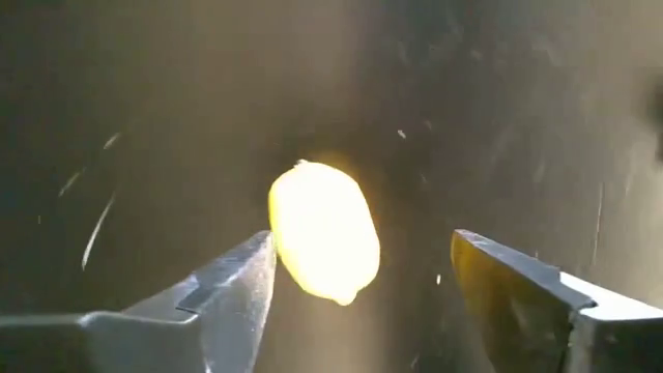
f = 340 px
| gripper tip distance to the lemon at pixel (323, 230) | 4 cm |
